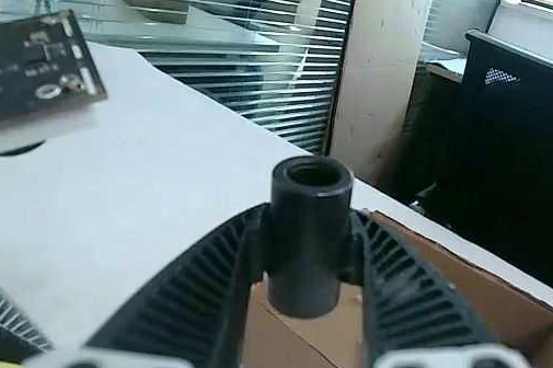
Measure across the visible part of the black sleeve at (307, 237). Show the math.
Actual size: about 4.2 cm
Endpoints: (306, 319), (309, 156)
Size in the image = sqrt((309 - 306)^2 + (319 - 156)^2) = 163 px
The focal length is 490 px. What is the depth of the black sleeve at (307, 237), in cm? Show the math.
Depth = focal length * actual size / size in the image = 490 * 4.2 / 163 = 12.6 cm
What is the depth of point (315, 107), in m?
1.450
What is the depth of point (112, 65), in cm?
65.8
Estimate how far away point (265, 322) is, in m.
0.250
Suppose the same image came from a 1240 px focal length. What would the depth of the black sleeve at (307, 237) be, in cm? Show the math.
Depth = focal length * actual size / size in the image = 1240 * 4.2 / 163 = 32.0 cm
